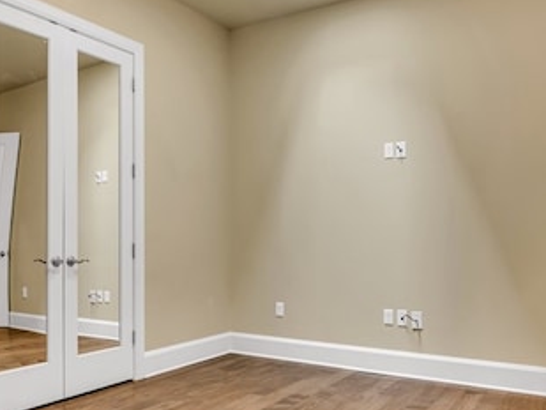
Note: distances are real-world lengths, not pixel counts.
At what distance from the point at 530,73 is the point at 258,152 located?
231cm

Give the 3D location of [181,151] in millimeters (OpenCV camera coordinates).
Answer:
(-784, -446, 4623)

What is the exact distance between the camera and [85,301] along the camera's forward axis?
3.68 m

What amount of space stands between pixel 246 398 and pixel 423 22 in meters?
3.10

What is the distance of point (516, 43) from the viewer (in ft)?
12.7

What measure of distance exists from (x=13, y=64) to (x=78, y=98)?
0.48m

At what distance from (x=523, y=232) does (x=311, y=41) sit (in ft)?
7.79

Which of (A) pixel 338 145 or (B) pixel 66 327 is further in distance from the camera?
(A) pixel 338 145

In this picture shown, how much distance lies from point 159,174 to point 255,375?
1.79 m

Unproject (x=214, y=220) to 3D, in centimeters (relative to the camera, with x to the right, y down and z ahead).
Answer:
(-54, 15, 495)

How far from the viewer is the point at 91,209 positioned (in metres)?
3.80

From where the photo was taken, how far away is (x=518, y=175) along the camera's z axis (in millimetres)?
3801

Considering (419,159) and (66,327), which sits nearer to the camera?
(66,327)

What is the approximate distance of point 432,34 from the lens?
4.20 metres

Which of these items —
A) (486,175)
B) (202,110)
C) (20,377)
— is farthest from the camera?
(202,110)

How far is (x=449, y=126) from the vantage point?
4074 millimetres

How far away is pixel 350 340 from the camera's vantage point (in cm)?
438

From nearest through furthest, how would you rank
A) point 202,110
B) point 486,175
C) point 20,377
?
point 20,377 < point 486,175 < point 202,110

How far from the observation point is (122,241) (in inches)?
158

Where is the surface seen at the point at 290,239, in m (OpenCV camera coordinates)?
(0.16, 0.32, 4.77)

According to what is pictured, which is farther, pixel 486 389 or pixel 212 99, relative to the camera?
pixel 212 99

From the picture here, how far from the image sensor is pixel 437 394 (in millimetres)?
3591

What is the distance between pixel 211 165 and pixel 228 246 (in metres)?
0.78
